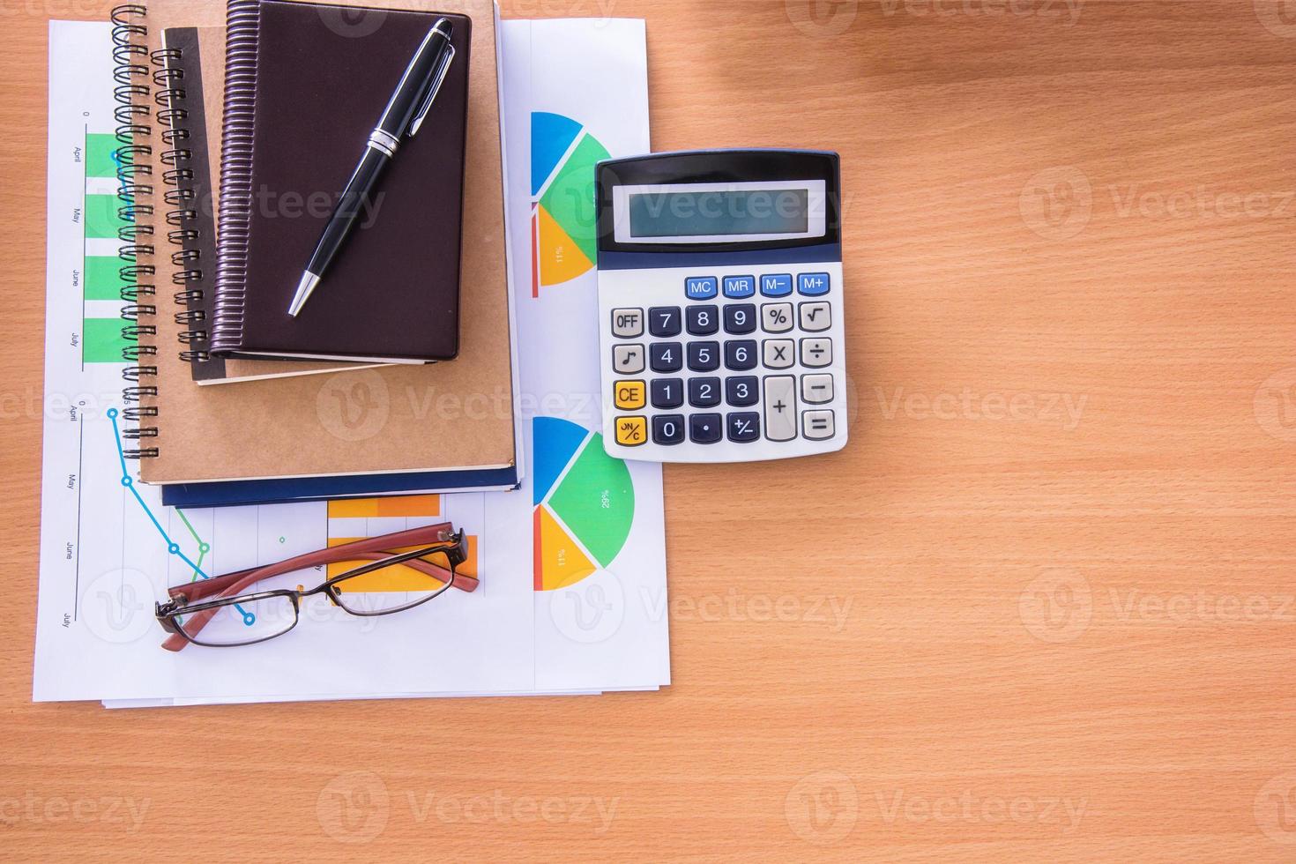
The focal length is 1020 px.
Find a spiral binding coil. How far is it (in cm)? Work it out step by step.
Pixel: (181, 204)
Endpoints: (165, 48), (196, 359)
Size in the image = √((196 - 165)² + (359 - 48)²) = 313 px
Physical size ≈ 13.5 cm
Distance = focal length × physical size / size in the image = 1020 × 13.5 / 313 = 44.0 cm
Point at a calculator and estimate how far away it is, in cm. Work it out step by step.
Pixel: (722, 306)
Endpoints: (719, 151), (722, 461)
Size in the image = √((722 - 719)² + (461 - 151)²) = 310 px
Physical size ≈ 13.7 cm
Distance = focal length × physical size / size in the image = 1020 × 13.7 / 310 = 45.1 cm
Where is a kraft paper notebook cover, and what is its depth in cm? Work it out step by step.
Pixel: (198, 198)
Endpoints: (178, 27), (229, 383)
Size in the image = √((229 - 178)² + (383 - 27)²) = 360 px
Physical size ≈ 15.5 cm
Distance = focal length × physical size / size in the image = 1020 × 15.5 / 360 = 43.9 cm
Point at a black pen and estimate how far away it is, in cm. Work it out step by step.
Pixel: (381, 148)
Endpoints: (291, 314), (449, 21)
Size in the image = √((449 - 291)² + (314 - 21)²) = 333 px
Physical size ≈ 13.7 cm
Distance = focal length × physical size / size in the image = 1020 × 13.7 / 333 = 42.0 cm
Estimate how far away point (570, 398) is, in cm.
46.8
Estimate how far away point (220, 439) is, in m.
0.444
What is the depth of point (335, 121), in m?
0.422
